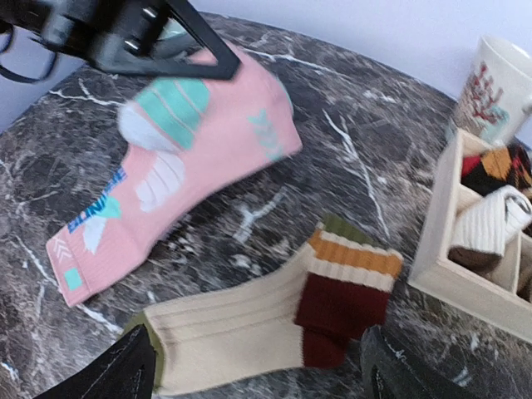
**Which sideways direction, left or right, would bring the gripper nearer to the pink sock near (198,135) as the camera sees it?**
Left.

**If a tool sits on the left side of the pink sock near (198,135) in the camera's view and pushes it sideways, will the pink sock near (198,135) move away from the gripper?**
No.

